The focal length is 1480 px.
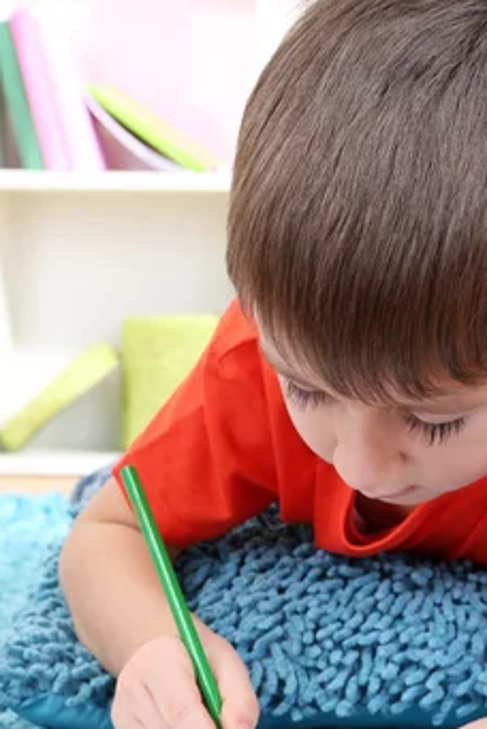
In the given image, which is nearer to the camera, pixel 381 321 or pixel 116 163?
pixel 381 321

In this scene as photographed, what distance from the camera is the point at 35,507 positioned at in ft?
5.57

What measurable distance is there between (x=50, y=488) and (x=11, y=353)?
16.6 inches

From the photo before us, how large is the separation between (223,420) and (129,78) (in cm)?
151

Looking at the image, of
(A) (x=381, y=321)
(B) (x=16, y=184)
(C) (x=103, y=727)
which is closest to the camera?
(A) (x=381, y=321)

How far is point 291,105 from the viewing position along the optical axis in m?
0.66

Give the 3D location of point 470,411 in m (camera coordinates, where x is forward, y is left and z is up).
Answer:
(0.67, -0.10, -0.02)

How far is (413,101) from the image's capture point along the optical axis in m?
0.63

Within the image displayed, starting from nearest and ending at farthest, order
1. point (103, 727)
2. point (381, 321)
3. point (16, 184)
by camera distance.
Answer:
point (381, 321) → point (103, 727) → point (16, 184)

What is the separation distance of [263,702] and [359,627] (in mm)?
72

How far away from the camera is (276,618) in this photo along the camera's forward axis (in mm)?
901

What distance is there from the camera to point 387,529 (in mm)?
938

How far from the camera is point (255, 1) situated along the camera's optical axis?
7.66ft

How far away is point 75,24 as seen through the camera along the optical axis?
2342 millimetres

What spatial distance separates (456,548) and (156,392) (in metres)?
1.26

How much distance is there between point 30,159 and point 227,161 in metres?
0.32

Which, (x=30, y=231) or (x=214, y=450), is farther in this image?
(x=30, y=231)

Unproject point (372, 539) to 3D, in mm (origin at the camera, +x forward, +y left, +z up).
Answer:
(925, -81, -110)

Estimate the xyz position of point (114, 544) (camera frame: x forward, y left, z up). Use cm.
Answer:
(95, 8, -11)

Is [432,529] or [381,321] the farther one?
[432,529]

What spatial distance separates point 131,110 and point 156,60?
0.70 feet

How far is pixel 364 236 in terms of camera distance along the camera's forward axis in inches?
24.0

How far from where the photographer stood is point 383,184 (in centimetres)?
61
